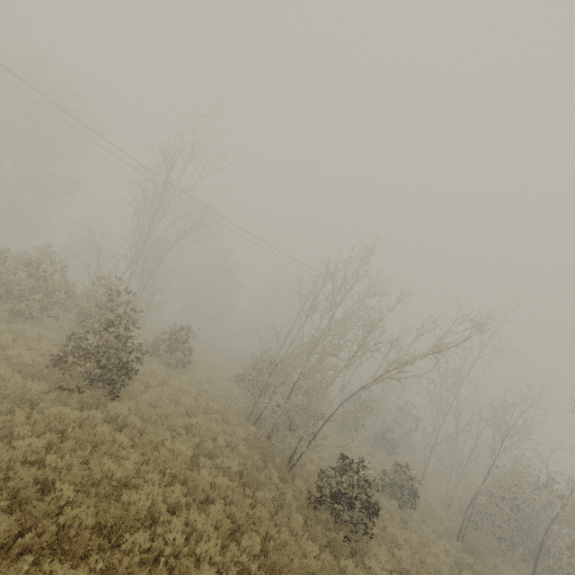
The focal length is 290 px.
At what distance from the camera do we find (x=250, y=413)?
1767 centimetres

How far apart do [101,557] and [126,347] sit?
7.14m

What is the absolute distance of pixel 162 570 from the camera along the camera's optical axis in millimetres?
5719

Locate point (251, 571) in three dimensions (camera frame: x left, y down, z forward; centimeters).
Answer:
(85, 666, 674)

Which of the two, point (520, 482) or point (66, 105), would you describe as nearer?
point (520, 482)

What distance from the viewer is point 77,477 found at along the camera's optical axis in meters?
6.43

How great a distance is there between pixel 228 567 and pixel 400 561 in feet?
23.5

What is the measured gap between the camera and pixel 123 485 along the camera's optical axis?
297 inches

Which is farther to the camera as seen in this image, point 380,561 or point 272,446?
point 272,446

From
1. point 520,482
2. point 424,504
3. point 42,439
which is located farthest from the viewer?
point 424,504

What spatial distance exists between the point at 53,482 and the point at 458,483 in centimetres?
2290

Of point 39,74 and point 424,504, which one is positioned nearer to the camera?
point 424,504

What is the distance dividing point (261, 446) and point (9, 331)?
11841 mm

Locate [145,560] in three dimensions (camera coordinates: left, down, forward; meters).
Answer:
(2.92, 5.59, 5.90)

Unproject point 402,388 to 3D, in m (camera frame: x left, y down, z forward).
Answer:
(-11.17, 9.85, 28.03)

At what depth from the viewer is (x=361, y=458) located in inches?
419

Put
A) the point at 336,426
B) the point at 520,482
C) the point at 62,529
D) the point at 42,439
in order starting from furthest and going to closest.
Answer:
1. the point at 336,426
2. the point at 520,482
3. the point at 42,439
4. the point at 62,529

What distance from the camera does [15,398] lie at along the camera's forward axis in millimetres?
7820

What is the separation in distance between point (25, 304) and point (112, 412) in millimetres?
7614

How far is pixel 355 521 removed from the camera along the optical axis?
1118cm

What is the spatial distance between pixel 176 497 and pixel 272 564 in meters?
2.90

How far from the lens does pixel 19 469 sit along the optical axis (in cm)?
622

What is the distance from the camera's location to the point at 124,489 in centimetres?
712
